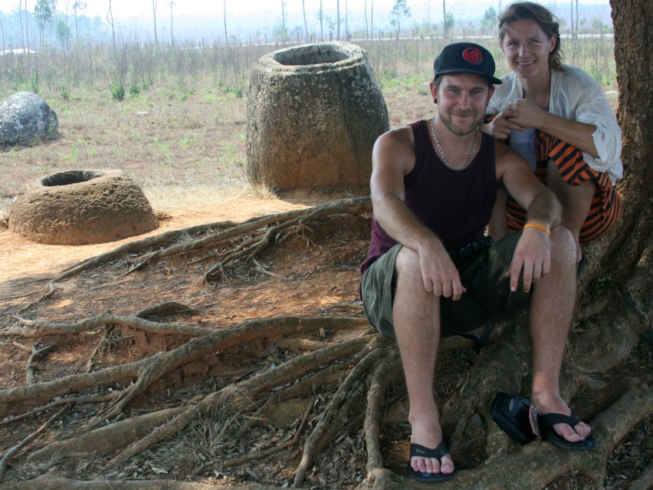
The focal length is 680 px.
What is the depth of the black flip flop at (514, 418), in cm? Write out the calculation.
Opposite edges: (495, 395), (538, 438)
Physical size ≈ 23.1 cm
Apparent size = √((538 - 495)² + (438 - 395)²) = 61 px
Depth = focal length · physical size / apparent size = 680 · 23.1 / 61 = 257.5 cm
